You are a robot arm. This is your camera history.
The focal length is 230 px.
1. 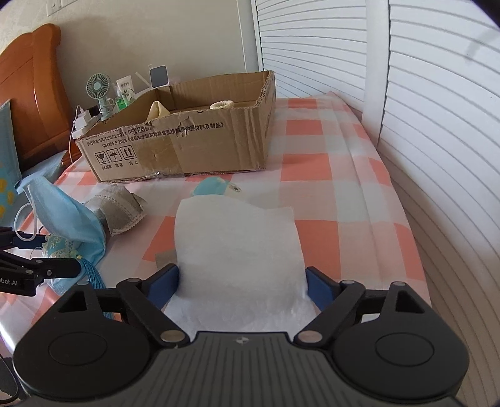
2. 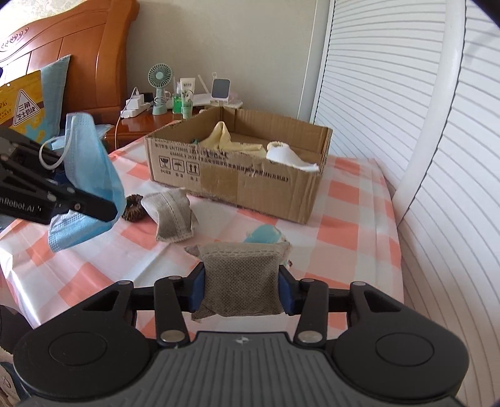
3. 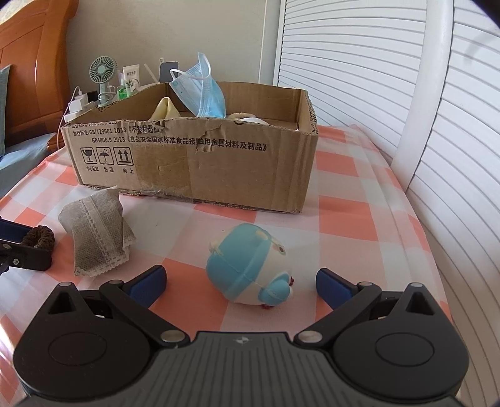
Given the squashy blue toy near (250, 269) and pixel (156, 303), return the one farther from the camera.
pixel (156, 303)
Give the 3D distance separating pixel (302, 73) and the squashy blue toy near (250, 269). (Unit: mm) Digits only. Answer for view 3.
747
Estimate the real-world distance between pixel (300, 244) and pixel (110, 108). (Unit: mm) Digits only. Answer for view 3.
282
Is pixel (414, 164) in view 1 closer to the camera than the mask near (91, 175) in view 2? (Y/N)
N
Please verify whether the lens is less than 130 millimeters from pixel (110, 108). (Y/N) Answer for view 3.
N
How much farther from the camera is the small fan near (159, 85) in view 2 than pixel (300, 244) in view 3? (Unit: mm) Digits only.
598
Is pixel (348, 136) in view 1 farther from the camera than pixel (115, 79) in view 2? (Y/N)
N
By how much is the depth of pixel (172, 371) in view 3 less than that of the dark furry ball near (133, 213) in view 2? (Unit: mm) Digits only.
235
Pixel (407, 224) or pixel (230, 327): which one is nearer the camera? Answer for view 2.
pixel (230, 327)
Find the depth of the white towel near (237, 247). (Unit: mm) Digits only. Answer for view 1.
129
